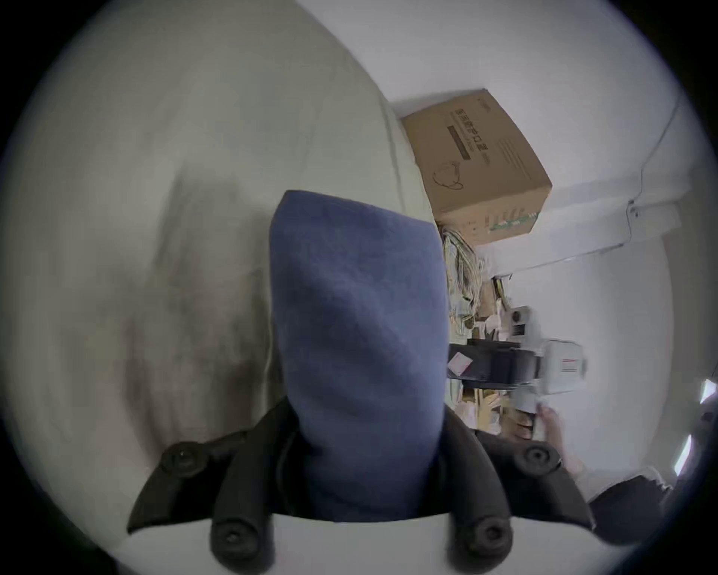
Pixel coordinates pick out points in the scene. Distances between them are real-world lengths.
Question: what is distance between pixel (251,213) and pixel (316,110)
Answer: About 156 millimetres, straight-line.

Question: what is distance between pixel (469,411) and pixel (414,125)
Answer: About 1344 millimetres, straight-line.

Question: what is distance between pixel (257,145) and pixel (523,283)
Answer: About 3367 millimetres, straight-line.

